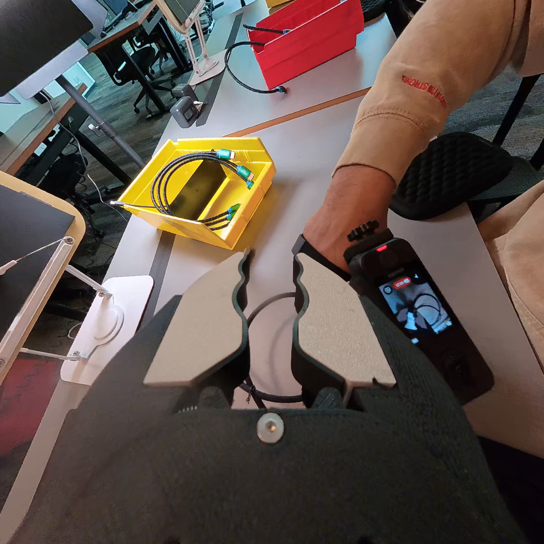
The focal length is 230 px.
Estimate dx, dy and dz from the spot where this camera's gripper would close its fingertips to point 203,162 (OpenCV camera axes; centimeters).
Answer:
(-15.0, -23.3, 36.1)

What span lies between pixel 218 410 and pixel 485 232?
444 mm

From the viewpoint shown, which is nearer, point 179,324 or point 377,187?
point 179,324

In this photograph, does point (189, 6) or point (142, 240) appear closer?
point (142, 240)

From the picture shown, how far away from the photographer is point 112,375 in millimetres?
64

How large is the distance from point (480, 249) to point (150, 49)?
4.15m

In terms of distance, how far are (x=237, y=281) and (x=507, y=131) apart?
111.0 centimetres

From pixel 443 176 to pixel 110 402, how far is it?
0.47m

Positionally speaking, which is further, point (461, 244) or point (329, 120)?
point (329, 120)

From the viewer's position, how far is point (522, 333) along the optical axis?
25.8 cm

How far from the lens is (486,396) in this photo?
0.24 metres

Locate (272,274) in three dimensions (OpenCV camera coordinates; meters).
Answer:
(0.002, 0.005, 0.406)

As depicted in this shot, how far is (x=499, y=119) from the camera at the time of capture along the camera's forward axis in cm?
121.7

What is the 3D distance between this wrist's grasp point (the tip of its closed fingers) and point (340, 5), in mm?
789

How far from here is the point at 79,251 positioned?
2.03 meters

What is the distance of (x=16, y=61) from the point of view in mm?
327

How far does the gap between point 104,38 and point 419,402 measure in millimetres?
3632

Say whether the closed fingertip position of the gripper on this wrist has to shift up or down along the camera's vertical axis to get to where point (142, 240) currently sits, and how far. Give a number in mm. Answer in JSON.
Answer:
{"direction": "up", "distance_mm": 72}

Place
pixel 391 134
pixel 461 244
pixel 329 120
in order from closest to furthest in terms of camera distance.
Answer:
pixel 391 134, pixel 461 244, pixel 329 120

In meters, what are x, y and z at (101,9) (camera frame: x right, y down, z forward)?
(-0.270, -0.416, 0.361)

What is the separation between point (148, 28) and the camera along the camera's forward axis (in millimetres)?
2346

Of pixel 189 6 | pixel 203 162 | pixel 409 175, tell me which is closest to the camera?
pixel 409 175

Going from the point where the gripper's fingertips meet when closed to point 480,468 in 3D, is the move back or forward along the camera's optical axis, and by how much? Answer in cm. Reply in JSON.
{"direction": "back", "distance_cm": 9.7}

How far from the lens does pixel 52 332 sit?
5.427 feet

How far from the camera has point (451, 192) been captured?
0.34 metres

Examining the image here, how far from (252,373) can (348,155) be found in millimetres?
307

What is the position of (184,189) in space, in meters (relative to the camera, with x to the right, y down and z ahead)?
(-0.185, -0.174, 0.481)
